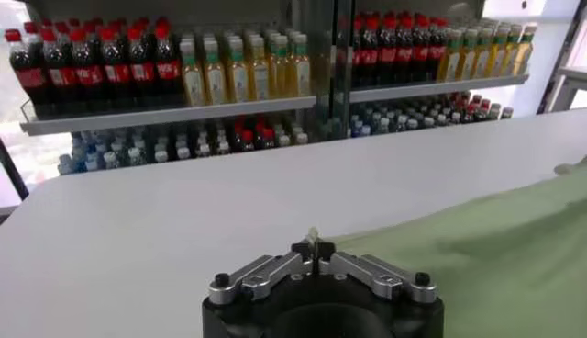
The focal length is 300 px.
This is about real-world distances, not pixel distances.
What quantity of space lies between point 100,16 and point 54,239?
3.426ft

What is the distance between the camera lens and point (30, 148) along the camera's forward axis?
144.0cm

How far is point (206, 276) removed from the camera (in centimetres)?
29.7

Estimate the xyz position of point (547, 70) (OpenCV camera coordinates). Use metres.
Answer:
(1.701, -0.694, 2.012)

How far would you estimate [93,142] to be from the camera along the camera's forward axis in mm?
1088

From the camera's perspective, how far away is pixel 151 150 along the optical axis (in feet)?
3.598

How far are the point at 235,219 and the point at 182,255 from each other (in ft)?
0.250

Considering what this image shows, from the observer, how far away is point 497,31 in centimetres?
118.9

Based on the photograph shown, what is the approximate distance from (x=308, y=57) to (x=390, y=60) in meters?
0.311

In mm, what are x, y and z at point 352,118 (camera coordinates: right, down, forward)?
(251, -234, 1290)

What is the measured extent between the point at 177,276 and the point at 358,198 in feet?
0.786

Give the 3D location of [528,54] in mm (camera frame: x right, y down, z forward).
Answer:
(993, -502, 1266)

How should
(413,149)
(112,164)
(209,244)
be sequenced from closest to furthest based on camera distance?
(209,244), (413,149), (112,164)

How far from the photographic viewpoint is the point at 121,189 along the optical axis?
430 millimetres

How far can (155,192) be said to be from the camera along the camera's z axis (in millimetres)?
423

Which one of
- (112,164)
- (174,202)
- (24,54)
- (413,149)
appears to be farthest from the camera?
(112,164)

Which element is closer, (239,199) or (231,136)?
(239,199)

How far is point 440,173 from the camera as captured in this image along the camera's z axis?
0.464 metres

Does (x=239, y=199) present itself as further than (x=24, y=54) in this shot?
No

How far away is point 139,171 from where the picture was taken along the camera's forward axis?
47.2cm

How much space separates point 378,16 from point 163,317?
1296 millimetres

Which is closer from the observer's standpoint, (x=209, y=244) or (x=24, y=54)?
(x=209, y=244)

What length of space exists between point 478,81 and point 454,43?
0.195 m
